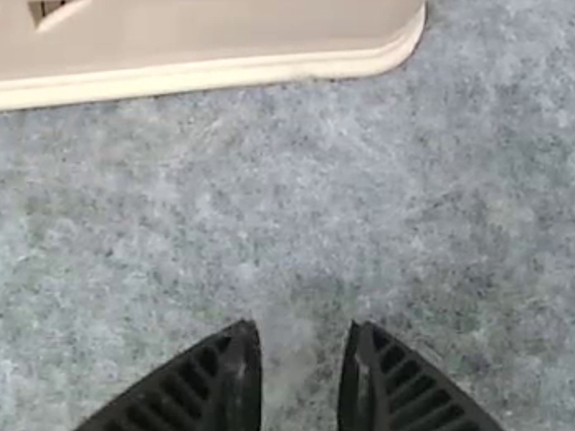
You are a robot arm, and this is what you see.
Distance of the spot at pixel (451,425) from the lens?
10.6cm
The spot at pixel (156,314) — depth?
15.3cm
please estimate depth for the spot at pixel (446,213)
16.7cm
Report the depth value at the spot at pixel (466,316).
16.2cm
